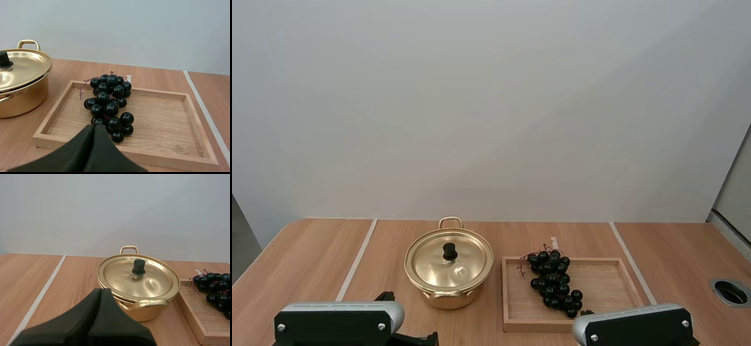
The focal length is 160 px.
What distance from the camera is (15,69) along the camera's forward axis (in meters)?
0.28

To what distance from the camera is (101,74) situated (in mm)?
430

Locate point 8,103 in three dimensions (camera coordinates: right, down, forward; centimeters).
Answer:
(-17.5, 3.0, 25.5)

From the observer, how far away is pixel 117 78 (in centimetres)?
28.1

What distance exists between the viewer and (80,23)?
42.5 cm

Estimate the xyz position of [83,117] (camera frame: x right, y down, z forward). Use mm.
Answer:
(-57, 57, 283)

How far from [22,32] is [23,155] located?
376 millimetres

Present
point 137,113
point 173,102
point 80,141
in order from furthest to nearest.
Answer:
point 173,102
point 137,113
point 80,141

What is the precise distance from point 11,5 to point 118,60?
0.32 meters

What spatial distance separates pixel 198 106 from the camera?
33.7 cm

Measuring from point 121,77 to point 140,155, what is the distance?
0.15 m

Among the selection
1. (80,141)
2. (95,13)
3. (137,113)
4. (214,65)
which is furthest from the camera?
(214,65)

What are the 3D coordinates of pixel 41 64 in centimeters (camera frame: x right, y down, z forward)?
(-15.1, -4.5, 31.9)

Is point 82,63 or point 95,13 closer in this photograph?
point 95,13

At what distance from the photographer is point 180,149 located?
0.24m

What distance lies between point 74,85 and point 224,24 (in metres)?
0.39

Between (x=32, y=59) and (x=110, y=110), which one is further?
(x=32, y=59)

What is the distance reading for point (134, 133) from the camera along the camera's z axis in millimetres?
260

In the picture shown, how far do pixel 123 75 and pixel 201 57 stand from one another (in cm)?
22.2

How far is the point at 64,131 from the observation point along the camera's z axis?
255mm

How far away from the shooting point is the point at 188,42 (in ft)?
1.37

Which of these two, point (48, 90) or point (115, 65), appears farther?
point (115, 65)

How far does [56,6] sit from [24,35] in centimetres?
14.4
